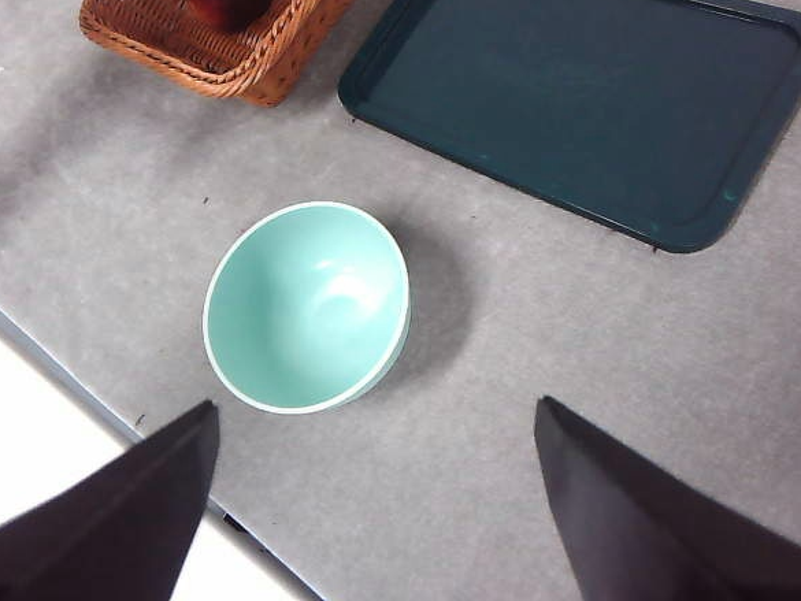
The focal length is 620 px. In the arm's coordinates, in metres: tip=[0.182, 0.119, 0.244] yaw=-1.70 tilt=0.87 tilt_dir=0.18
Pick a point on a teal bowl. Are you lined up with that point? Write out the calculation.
Teal bowl: at (308, 305)
Going straight down, the gripper lands at: (523, 511)
Offset right in the picture: about -0.120 m
Offset up in the picture: about 0.122 m
Picture right, in the arm's axes = (cos(yaw), sin(yaw)) = (cos(-1.70), sin(-1.70)) = (-0.129, -0.992)
Picture up, in the arm's axes = (-sin(yaw), cos(yaw)) = (0.992, -0.129)
Move = offset right * picture right + offset up * picture up = -0.120 * (-0.129, -0.992) + 0.122 * (0.992, -0.129) = (0.137, 0.103) m
Goal = tip + move = (0.182, 0.119) + (0.137, 0.103) = (0.319, 0.222) m
Distance to move = sqrt(0.137^2 + 0.103^2) = 0.171 m
Lined up (within 0.02 m)? 0.171 >= 0.02, so no
